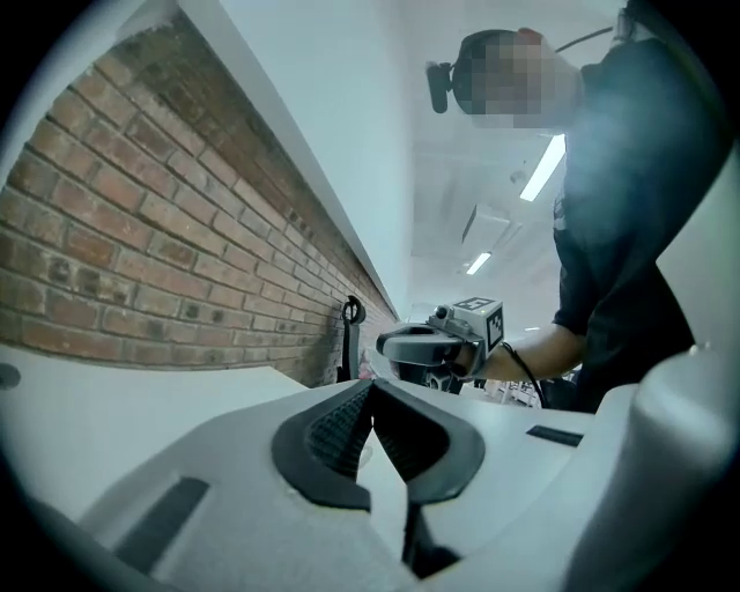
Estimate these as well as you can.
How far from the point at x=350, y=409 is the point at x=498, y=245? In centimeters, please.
Approximately 355.3 cm.
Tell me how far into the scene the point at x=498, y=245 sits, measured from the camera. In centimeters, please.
Approximately 263.0 cm.
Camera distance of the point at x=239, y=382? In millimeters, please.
Approximately 388 mm.
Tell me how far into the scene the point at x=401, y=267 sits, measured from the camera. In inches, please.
Approximately 107.7 in.
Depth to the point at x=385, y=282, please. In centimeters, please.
Approximately 172.1 cm.
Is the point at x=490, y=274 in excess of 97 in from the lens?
Yep.
